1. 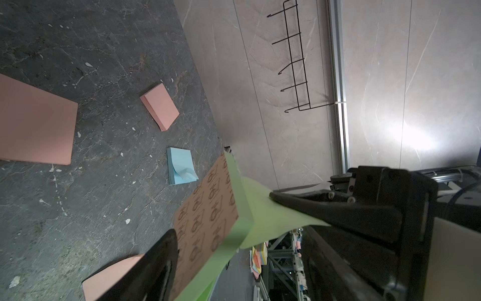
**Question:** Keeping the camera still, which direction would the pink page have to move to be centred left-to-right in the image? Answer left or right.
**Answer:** Right.

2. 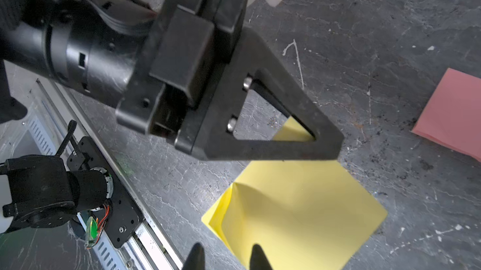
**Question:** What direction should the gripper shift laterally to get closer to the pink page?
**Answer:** Right.

